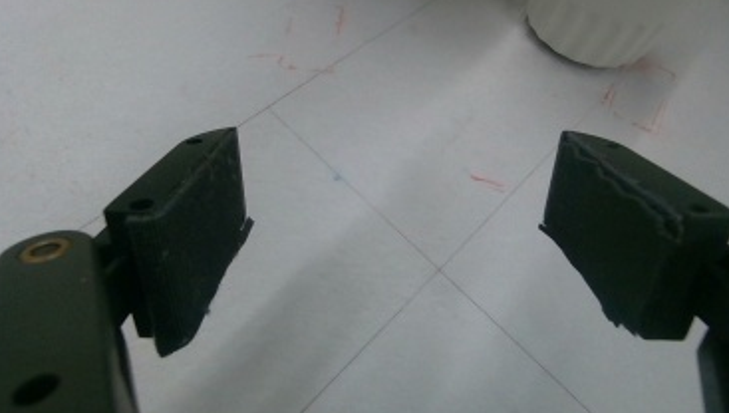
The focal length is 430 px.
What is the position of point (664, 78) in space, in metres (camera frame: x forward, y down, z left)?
(0.198, -0.060, -0.141)

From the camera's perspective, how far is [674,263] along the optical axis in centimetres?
7.2

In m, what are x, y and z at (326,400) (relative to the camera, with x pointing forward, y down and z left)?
(0.125, 0.056, 0.011)

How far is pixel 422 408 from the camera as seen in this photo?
0.127 meters

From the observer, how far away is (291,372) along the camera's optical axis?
0.419 feet

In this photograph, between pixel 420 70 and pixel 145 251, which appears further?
pixel 420 70

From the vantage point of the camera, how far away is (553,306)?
0.475ft

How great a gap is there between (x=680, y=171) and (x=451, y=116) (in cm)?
9.6

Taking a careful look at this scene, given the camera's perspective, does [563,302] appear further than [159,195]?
Yes

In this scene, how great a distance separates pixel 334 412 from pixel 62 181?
120mm

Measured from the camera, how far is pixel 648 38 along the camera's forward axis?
0.575 ft

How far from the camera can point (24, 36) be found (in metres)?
0.175

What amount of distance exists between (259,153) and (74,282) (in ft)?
0.335

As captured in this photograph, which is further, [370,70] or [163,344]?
[370,70]

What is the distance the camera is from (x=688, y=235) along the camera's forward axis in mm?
70

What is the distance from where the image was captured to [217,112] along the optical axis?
168 millimetres

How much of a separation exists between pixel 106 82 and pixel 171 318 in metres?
0.134
